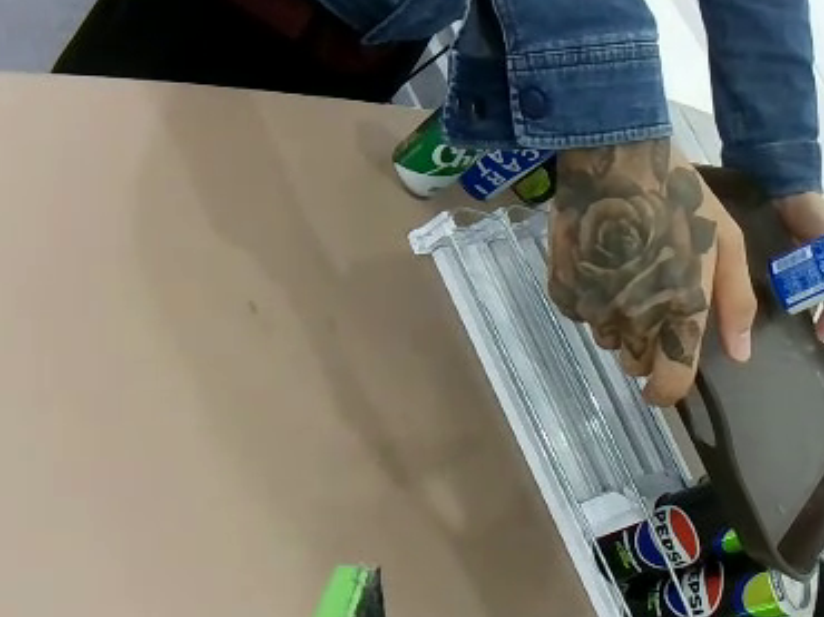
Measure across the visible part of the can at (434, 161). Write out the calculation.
True span ~ 5.4 cm
Edge pixels: (409, 134), (454, 183)
Span in pixels = sqrt((454 - 409)**2 + (183 - 134)**2) = 67 px
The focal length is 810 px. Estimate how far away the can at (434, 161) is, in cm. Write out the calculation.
Depth = focal length * true span / span in pixels = 810 * 5.4 / 67 = 65.3 cm
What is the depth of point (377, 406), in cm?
51.8
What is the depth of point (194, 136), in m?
0.496
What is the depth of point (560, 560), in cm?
58.2
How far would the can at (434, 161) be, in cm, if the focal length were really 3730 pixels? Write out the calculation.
Depth = focal length * true span / span in pixels = 3730 * 5.4 / 67 = 300.6 cm
